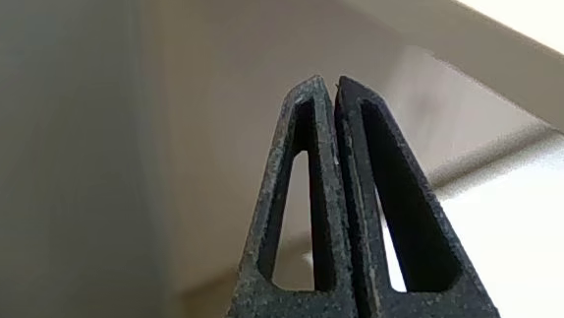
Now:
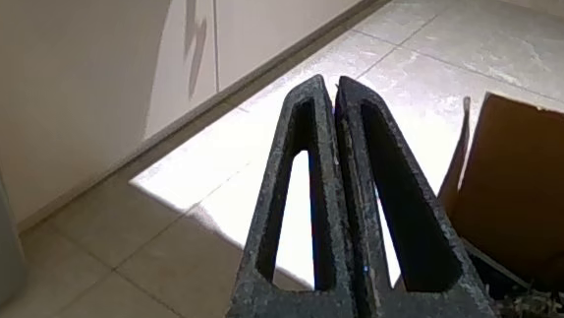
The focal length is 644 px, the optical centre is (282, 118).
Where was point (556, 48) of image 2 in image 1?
out of view
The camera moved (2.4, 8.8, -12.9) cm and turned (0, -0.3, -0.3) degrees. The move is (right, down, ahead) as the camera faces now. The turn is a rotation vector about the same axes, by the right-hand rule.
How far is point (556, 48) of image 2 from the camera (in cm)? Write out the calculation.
Match in image 1: out of view, so can't triangulate
Depth ≈ 204.5 cm
